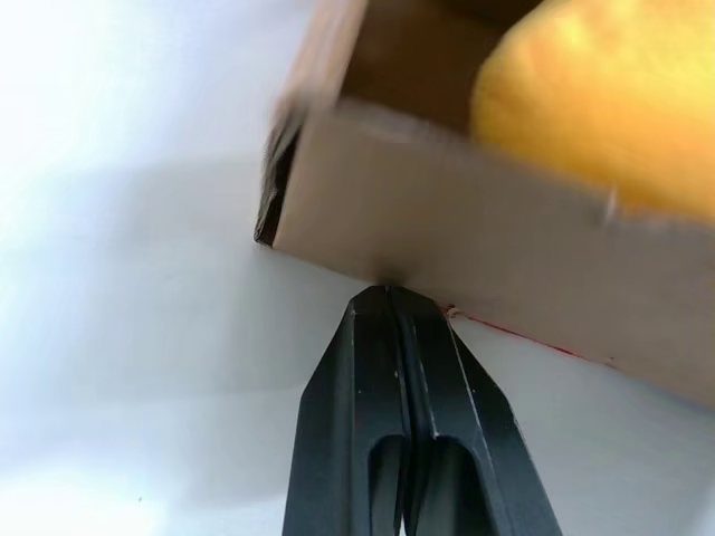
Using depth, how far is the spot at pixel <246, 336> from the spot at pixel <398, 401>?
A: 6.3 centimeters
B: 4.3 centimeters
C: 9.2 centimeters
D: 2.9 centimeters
B

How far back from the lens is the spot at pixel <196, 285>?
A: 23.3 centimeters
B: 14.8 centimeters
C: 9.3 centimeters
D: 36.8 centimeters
C

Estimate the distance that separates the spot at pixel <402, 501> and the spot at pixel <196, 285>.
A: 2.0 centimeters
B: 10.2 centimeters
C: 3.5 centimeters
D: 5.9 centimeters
D

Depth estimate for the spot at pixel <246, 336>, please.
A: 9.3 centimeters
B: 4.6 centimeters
A

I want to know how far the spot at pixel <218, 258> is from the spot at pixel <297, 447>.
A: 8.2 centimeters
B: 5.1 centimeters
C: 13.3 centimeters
B

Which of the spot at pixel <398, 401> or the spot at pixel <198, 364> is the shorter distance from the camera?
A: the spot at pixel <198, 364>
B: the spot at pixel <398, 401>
B

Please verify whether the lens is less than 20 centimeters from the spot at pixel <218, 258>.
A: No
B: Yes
B

